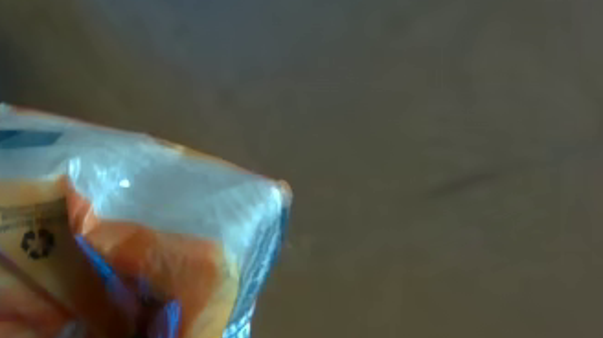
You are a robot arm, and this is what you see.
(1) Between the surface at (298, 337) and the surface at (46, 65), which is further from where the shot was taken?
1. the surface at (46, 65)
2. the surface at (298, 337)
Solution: 2
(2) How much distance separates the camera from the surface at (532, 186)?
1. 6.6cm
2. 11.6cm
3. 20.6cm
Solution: 3
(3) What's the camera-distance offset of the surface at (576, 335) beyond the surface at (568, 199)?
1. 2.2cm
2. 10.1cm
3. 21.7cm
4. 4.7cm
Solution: 4
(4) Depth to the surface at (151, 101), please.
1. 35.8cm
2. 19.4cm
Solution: 2
